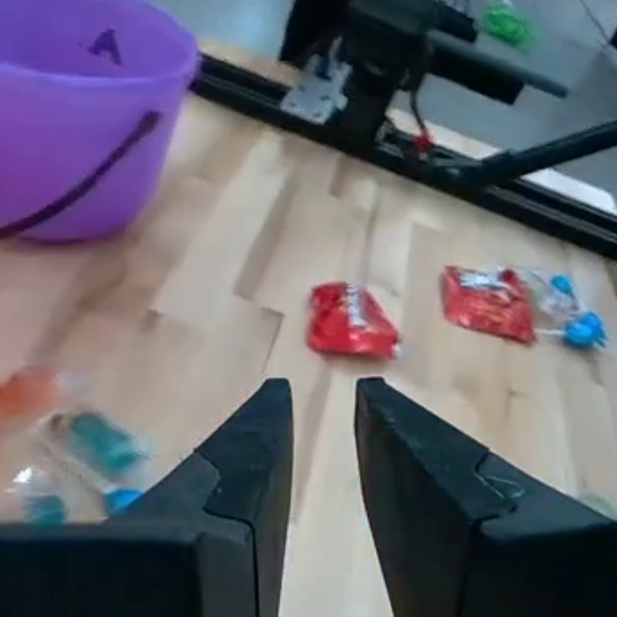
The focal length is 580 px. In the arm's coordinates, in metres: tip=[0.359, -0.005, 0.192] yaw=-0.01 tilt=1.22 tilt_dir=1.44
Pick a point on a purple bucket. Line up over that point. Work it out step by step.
Purple bucket: at (43, 56)
Spot straight below the gripper: below the picture
Gap right in the picture ≈ -0.159 m
Gap up in the picture ≈ 0.384 m
Picture right, in the arm's axes = (cos(yaw), sin(yaw)) = (cos(-0.01), sin(-0.01)) = (1.000, -0.010)
Picture up, in the arm's axes = (-sin(yaw), cos(yaw)) = (0.010, 1.000)
Move = gap right * picture right + gap up * picture up = -0.159 * (1.000, -0.010) + 0.384 * (0.010, 1.000) = (-0.155, 0.386) m
New position = tip + move = (0.359, -0.005) + (-0.155, 0.386) = (0.204, 0.381) m
Distance to move = sqrt((-0.155)^2 + 0.386^2) = 0.416 m
Lined up already (within 0.02 m)? 0.416 >= 0.02, so no
